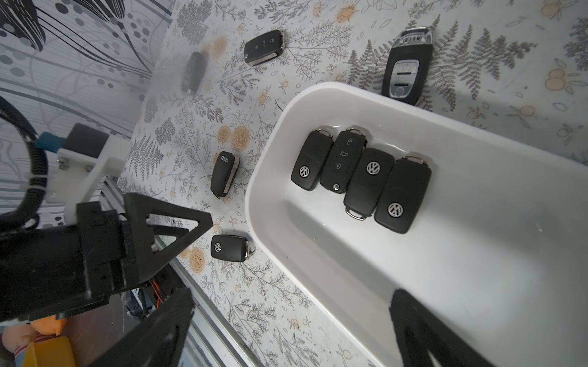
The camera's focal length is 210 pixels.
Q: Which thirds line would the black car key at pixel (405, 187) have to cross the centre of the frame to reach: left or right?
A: Left.
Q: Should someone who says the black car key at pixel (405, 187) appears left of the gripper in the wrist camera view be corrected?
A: Yes.
